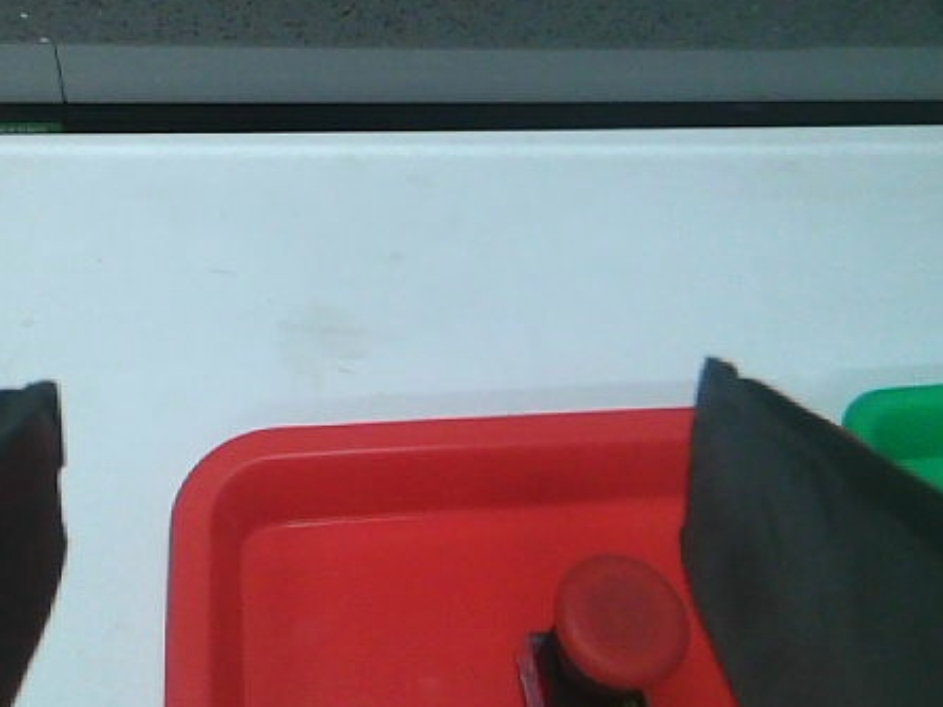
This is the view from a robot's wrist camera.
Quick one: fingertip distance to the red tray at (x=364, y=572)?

About 27.5 cm

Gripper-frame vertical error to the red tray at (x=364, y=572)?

18.0 cm down

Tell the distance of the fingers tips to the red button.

About 20.5 cm

